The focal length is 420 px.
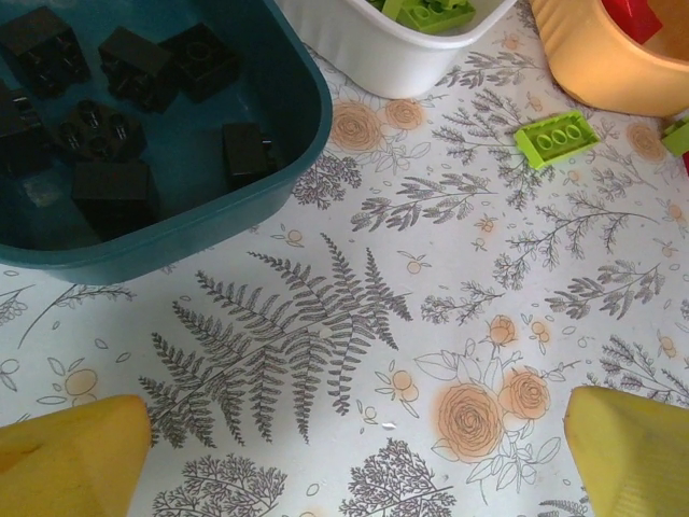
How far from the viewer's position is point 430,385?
0.229m

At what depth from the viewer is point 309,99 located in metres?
0.206

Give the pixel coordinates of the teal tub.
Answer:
(215,215)

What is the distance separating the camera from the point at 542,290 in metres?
0.271

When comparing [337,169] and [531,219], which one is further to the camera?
[531,219]

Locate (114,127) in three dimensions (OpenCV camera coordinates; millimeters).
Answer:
(-119, -67, 211)

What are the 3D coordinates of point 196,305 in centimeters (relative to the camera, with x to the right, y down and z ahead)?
(-7.7, 2.4, 21.4)

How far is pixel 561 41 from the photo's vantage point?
32.8 cm

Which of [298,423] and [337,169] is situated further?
[337,169]

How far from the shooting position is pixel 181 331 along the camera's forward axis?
20.7 centimetres

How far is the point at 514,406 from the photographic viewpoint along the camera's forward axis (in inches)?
9.33

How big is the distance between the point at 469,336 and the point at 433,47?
0.545 ft

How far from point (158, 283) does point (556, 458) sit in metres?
0.235

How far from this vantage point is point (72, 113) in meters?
0.212

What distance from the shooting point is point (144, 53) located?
219mm

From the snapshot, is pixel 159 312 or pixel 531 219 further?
pixel 531 219

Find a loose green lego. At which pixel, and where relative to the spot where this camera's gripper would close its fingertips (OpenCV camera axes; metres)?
(556, 138), offset (0.156, -0.126, 0.222)

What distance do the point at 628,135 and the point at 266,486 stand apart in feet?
1.241

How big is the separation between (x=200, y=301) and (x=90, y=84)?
5.64 inches
